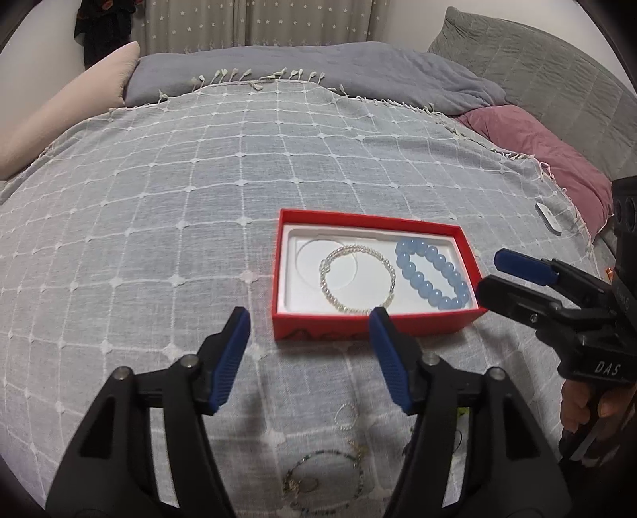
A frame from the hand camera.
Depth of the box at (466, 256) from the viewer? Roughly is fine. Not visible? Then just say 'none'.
200 mm
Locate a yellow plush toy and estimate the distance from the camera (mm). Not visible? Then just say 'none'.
none
